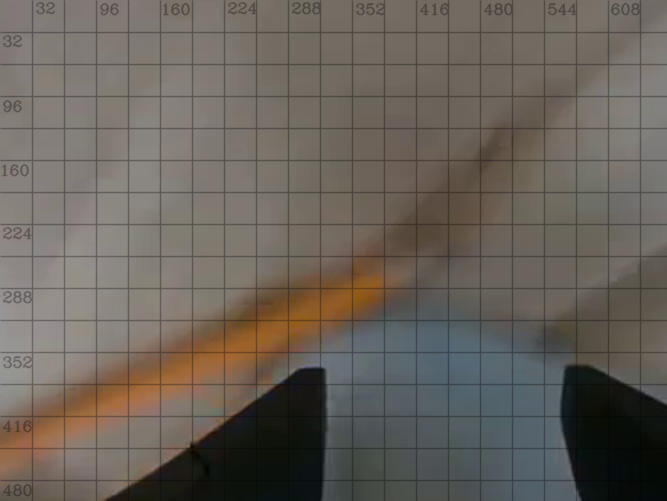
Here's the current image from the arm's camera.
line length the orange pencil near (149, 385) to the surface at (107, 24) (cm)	9.0
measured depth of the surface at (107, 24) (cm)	8.7
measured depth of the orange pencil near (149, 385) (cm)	15.2
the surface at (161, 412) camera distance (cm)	16.4
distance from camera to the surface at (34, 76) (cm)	9.2
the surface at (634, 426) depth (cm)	7.7
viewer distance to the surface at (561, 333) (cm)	13.8
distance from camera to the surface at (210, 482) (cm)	6.6
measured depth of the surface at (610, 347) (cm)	14.2
